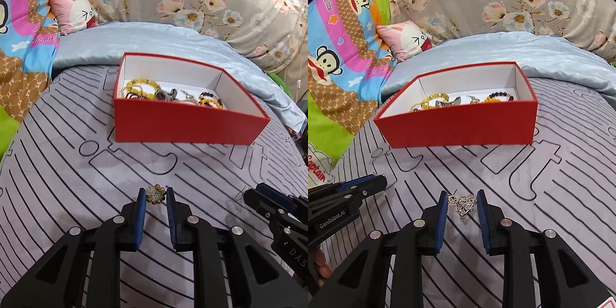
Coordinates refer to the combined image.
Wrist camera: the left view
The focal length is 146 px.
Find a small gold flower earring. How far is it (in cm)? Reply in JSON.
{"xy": [156, 196], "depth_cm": 12.8}
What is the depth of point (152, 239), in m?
0.124
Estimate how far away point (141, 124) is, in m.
0.160
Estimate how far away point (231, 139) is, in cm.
20.2
